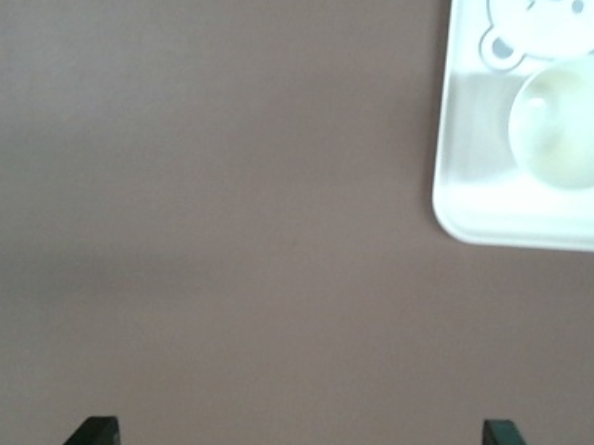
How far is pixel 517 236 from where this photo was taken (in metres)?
0.42

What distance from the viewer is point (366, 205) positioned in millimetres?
433

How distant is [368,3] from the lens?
0.41m

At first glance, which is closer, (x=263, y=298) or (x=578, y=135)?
(x=578, y=135)

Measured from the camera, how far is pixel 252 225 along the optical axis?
443 mm

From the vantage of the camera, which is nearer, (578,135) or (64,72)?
(578,135)

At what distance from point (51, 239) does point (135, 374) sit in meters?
0.12

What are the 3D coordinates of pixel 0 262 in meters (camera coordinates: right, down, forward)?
(-0.217, 0.029, 0.465)

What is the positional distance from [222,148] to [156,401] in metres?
0.20

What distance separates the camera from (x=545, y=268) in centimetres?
43.1

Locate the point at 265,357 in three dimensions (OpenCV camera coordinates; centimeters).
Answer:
(-2.3, 10.1, 46.3)

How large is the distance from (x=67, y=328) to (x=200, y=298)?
0.10 metres

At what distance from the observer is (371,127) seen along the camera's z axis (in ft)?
1.38

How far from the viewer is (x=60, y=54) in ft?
1.41

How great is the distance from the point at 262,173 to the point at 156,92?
0.09m

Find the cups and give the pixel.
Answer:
[577,127]

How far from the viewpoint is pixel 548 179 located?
356mm

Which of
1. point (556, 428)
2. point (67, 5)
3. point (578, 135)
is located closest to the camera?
point (578, 135)
